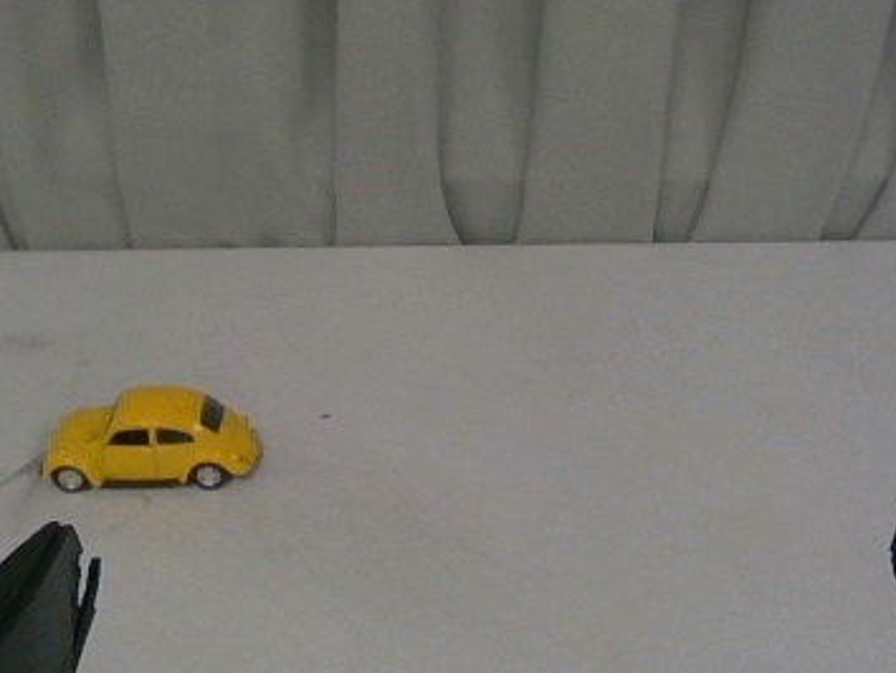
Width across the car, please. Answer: I'd put it at 4.5 centimetres.
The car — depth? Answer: Roughly 46.9 centimetres from the viewpoint.
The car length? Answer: About 10.0 centimetres.
